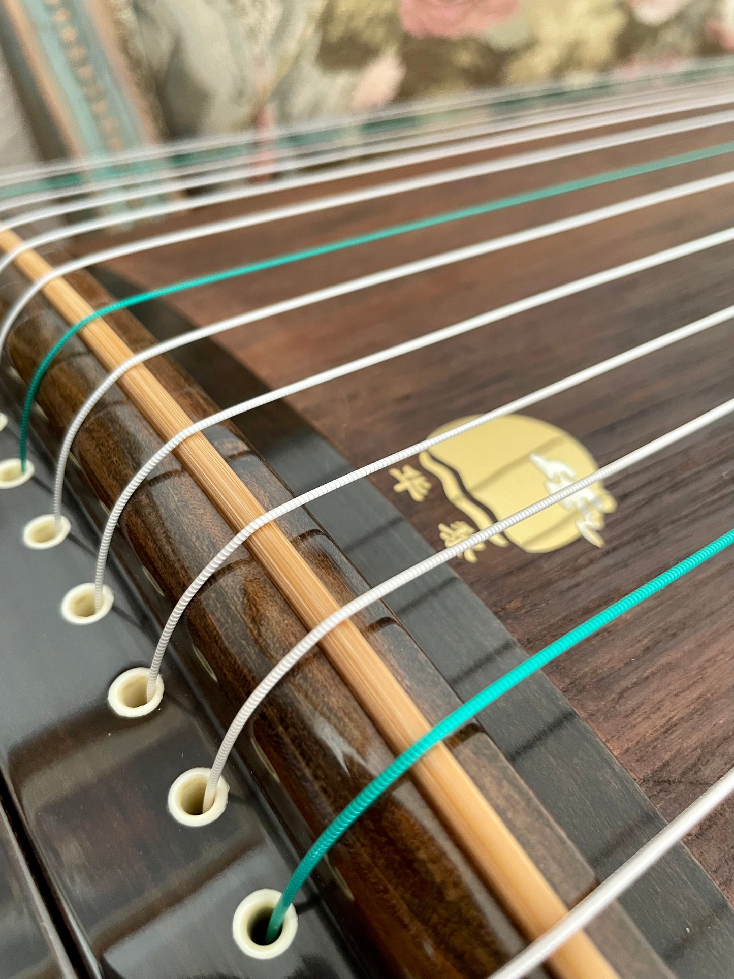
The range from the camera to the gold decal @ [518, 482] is 16 centimeters.
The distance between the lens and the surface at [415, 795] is 10 centimeters.
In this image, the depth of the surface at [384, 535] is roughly 15 centimeters.
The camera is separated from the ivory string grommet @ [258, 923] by 11 centimeters.
